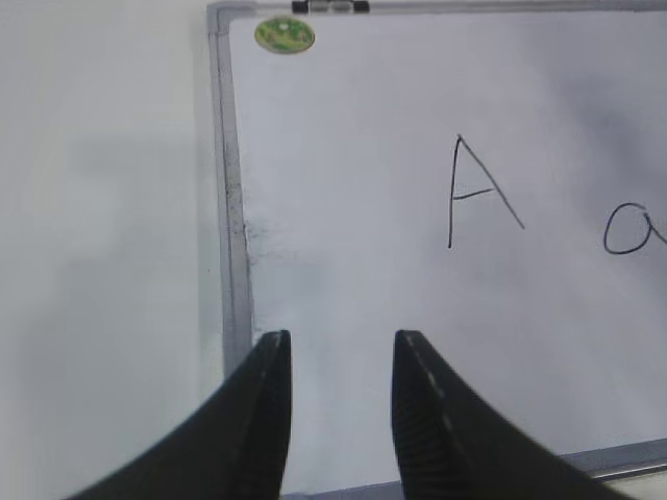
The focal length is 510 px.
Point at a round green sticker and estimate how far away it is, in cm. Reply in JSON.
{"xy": [281, 35], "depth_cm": 47.3}
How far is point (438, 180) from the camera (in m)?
0.397
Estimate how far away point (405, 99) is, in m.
0.443
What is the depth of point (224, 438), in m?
0.075
